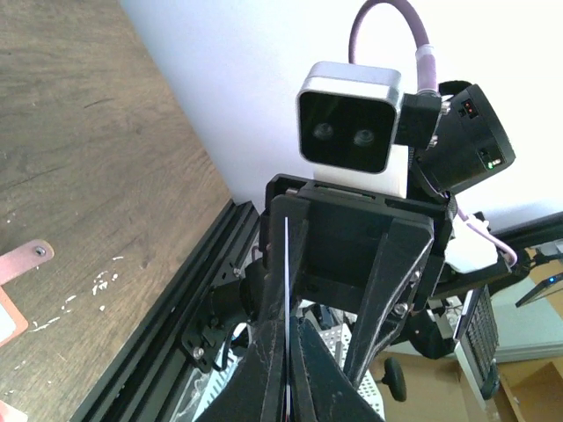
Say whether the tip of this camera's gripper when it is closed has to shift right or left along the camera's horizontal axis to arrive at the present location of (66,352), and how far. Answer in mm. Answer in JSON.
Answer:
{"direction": "left", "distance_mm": 206}

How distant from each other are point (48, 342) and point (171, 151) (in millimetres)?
357

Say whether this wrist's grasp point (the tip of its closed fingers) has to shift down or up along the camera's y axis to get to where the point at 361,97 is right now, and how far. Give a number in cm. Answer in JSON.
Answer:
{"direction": "up", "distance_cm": 8.0}

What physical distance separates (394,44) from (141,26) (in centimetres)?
48.1

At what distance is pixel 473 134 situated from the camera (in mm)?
207

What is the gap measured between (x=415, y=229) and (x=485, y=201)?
2.175 feet

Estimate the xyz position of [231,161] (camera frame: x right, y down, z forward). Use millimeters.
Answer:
(-118, -117, 763)

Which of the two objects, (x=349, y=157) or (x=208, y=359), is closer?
(x=349, y=157)

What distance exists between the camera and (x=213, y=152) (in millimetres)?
761

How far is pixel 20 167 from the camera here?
13.45 inches

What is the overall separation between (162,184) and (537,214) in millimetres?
739

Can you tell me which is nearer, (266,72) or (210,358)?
(210,358)

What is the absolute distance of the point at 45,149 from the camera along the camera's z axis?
1.226 ft

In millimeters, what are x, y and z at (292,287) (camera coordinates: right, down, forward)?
(4, 36, 170)

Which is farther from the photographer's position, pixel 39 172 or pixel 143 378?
pixel 143 378

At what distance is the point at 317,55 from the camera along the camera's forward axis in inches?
25.25

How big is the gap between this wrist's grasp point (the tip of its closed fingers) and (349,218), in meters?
0.09

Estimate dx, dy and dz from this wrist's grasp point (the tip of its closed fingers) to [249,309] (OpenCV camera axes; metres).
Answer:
(-0.052, 0.102, 0.397)

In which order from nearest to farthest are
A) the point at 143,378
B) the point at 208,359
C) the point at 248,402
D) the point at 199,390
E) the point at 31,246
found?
the point at 248,402 < the point at 31,246 < the point at 143,378 < the point at 199,390 < the point at 208,359

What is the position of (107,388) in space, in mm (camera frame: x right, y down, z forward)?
(-180, 176, 345)

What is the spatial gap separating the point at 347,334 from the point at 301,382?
2.476ft

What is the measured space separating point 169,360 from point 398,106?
1.349 ft

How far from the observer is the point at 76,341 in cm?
33.2

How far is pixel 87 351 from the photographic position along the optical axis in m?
0.34

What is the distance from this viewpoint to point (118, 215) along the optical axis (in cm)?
43.5

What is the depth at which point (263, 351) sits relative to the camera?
7.2 centimetres

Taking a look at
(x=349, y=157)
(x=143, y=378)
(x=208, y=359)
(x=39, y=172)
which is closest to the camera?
(x=349, y=157)
